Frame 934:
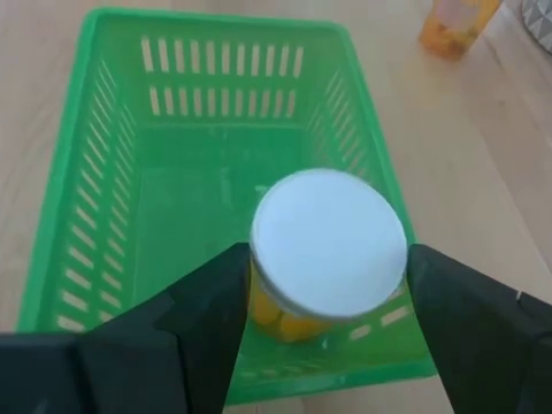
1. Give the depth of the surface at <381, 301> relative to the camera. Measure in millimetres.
The depth is 101 millimetres.
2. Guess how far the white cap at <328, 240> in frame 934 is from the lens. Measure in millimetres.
Roughly 105 millimetres.
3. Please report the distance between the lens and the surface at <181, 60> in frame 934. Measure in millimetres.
The depth is 174 millimetres.
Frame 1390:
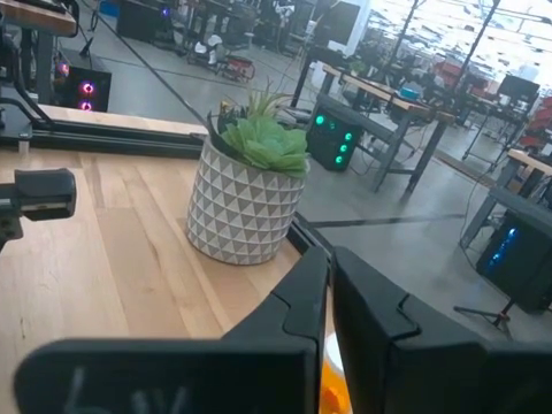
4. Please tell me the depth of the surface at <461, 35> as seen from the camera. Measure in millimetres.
It's about 4029 millimetres away.
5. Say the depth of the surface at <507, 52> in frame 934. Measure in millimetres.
It's 280 millimetres away.
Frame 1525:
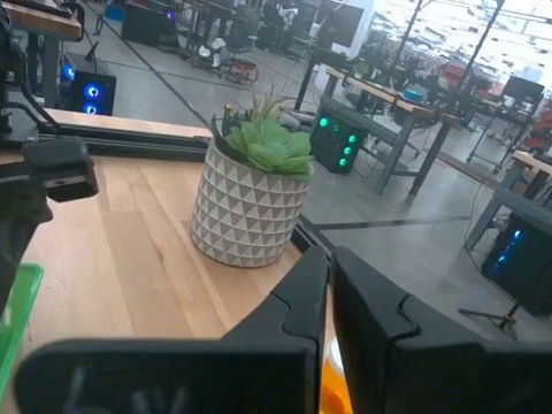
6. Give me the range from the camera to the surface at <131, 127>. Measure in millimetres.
I'd say 722 millimetres.
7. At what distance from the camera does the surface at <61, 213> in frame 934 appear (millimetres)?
About 112 millimetres.
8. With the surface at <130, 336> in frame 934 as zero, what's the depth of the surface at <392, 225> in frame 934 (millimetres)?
About 48 millimetres further away.
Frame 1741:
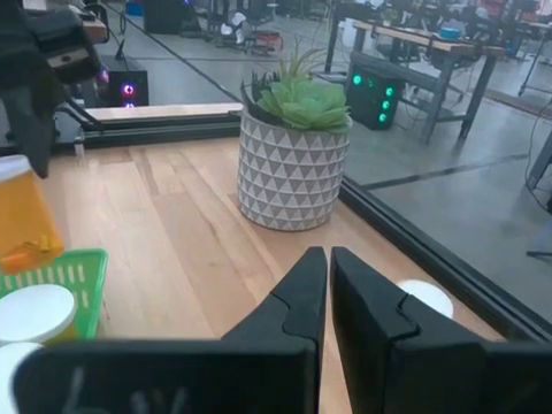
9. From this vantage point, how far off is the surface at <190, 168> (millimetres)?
Estimated at 565 millimetres.
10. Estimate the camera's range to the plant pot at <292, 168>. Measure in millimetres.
Roughly 406 millimetres.
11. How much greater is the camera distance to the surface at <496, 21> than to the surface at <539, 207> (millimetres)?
Close to 631 millimetres.
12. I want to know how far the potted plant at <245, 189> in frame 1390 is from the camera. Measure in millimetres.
Maybe 409 millimetres.
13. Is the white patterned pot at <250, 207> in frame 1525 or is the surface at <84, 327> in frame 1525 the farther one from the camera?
The white patterned pot at <250, 207> in frame 1525 is the more distant one.
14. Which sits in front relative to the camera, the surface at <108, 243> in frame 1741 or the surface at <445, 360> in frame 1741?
The surface at <445, 360> in frame 1741 is nearer the lens.
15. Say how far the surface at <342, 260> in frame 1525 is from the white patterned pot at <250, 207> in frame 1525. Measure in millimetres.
Straight line: 327 millimetres.
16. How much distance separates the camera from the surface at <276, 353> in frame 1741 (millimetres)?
Somewhere near 35 millimetres.
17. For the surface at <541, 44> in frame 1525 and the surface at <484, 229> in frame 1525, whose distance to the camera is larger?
The farther one is the surface at <541, 44> in frame 1525.
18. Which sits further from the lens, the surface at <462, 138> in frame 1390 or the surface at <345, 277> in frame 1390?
That's the surface at <462, 138> in frame 1390.
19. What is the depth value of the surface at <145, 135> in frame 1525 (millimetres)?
676 millimetres.
